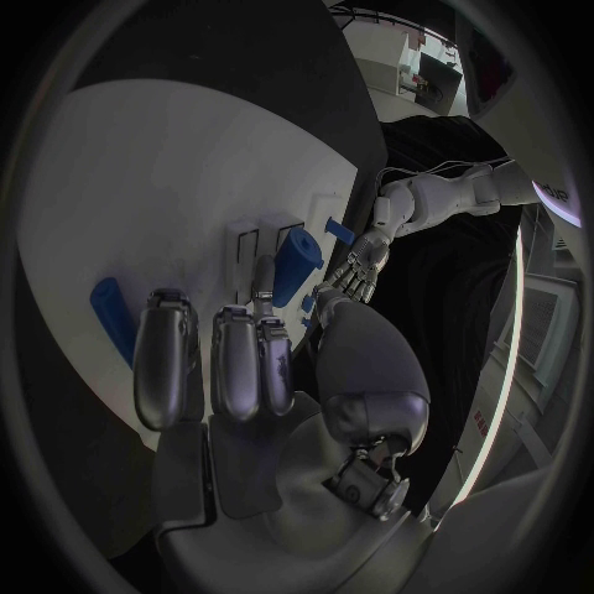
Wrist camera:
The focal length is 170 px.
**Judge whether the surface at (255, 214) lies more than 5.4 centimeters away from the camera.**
yes

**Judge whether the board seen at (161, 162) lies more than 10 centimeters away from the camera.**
no

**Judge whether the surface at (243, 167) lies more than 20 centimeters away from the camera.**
no

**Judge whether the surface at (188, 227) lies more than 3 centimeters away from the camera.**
yes

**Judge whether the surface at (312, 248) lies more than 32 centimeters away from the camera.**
no

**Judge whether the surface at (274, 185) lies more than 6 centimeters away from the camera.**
yes

